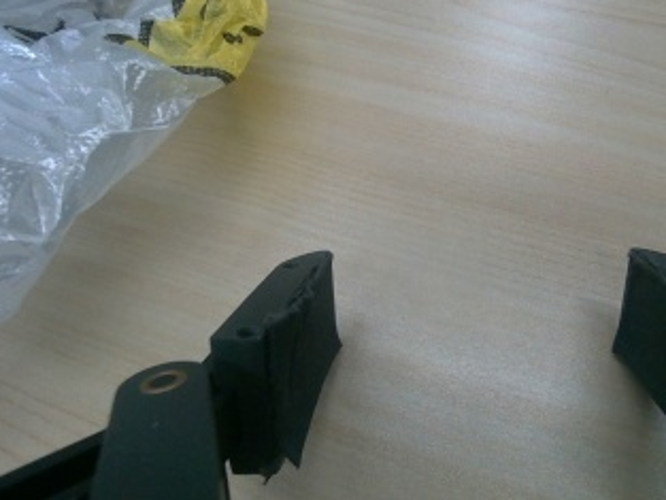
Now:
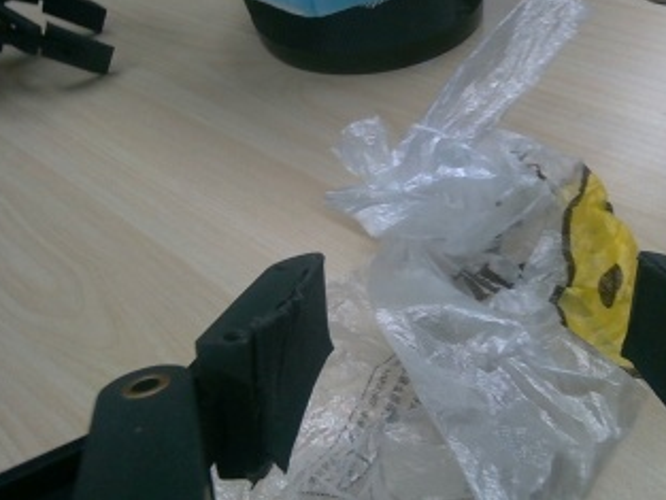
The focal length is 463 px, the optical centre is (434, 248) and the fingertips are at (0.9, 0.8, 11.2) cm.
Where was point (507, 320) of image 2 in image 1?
[40, 53]
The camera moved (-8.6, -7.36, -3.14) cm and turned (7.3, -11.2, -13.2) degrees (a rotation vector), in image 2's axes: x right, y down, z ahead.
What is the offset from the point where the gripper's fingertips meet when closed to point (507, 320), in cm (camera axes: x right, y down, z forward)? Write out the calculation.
Match in image 1: (40, 53)
Lens distortion: small
Corrected for the turn = (40, 53) rotated by (-7.3, 11.2, 13.2) degrees = (226, 77)
Shift in x = 226 - 507 = -281 px
Pixels from centre = 226 - 434 = -208 px
Depth = (focal length × move right - pixels from centre × move ahead) / shift = (463 × (-8.6) - (-208) × (-3.14)) / (-281) = (-3981.8 - 653.12) / (-281) = -4634.92 / (-281) = 16.5 cm
Right of the camera = (x - centre x) × depth / focal length = (507 - 434) × 16.5 / 463 = 2.6 cm
Down from the camera = (y - centre y) × depth / focal length = (320 - 248) × 16.5 / 463 = 2.6 cm
From the fingertips = (right, down, depth) - fingertips = (2.6, 2.6, 16.5) - (0.9, 0.8, 11.2) = (1.7, 1.8, 5.3) cm
Between the fingers? no
